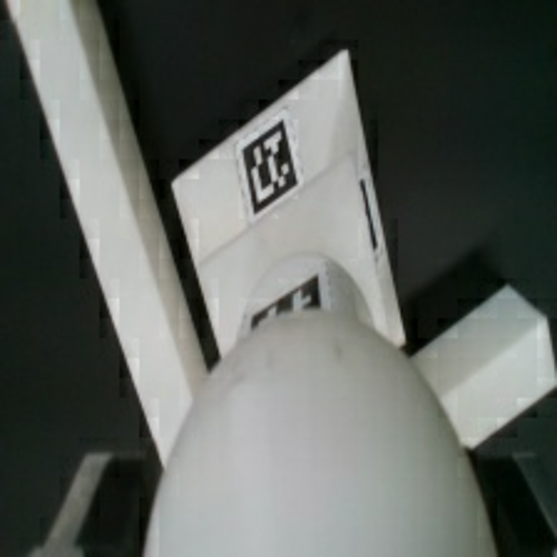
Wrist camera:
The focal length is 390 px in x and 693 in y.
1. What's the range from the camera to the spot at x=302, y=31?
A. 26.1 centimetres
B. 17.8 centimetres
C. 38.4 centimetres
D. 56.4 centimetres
B. 17.8 centimetres
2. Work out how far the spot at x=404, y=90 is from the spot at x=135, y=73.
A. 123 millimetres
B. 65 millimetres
A. 123 millimetres
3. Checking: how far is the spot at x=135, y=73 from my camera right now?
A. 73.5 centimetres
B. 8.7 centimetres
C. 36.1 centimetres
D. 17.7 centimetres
D. 17.7 centimetres
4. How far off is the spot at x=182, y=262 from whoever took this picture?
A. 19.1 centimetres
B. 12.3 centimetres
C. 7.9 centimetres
A. 19.1 centimetres
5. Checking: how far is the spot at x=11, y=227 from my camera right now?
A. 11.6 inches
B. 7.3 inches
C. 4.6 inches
B. 7.3 inches
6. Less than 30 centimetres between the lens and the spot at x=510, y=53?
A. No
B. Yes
B. Yes
